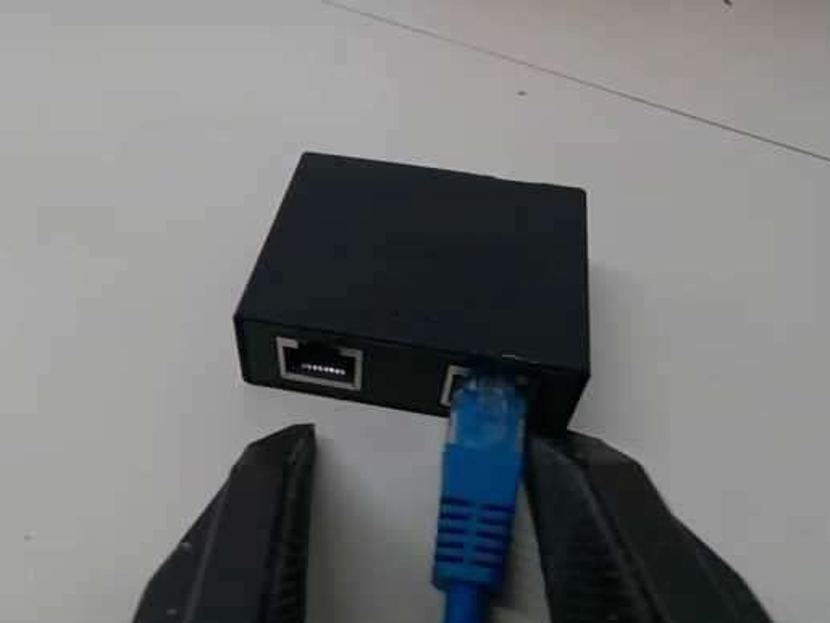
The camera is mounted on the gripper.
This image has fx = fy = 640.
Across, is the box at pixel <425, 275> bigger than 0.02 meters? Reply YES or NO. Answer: YES.
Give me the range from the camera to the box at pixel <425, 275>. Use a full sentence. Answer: The depth of the box at pixel <425, 275> is 0.094 meters.
